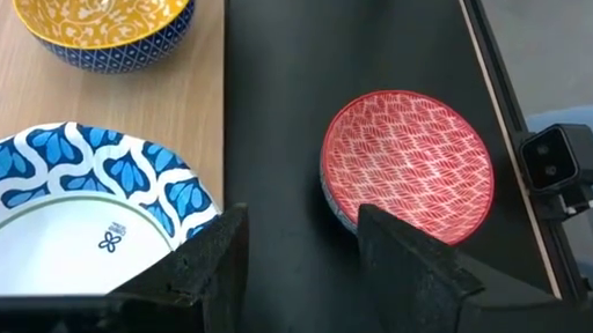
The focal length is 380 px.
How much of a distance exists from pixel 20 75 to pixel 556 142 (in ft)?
1.36

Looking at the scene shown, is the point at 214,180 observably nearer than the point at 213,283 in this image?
No

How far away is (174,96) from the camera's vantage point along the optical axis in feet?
0.90

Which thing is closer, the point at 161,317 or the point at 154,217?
the point at 161,317

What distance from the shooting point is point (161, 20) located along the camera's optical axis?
0.931ft

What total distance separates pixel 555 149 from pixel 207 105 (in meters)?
0.27

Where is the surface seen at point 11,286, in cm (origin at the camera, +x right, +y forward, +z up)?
(-15.4, 19.3, -6.5)

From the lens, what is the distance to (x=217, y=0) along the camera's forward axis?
0.32m

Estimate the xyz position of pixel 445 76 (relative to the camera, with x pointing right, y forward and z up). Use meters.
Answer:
(0.143, 0.368, 0.087)

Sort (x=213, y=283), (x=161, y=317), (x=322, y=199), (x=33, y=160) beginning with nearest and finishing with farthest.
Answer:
(x=161, y=317)
(x=213, y=283)
(x=33, y=160)
(x=322, y=199)

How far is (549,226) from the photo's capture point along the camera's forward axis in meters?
0.32

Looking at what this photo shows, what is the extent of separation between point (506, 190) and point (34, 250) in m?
0.35

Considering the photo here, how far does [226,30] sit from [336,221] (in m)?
0.21

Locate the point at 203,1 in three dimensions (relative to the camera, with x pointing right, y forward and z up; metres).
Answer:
(-0.081, 0.314, 0.143)

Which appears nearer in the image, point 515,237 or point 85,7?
point 85,7

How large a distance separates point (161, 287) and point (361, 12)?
383 millimetres

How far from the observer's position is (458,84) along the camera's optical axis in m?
0.37

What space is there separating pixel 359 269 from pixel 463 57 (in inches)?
9.44

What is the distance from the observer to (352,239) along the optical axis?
11.69 inches

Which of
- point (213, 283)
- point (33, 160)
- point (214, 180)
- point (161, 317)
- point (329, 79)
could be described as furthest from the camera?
point (329, 79)

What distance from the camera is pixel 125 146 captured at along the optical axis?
0.628 ft

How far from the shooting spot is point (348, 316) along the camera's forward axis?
27.6cm

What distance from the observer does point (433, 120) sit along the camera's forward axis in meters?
0.30
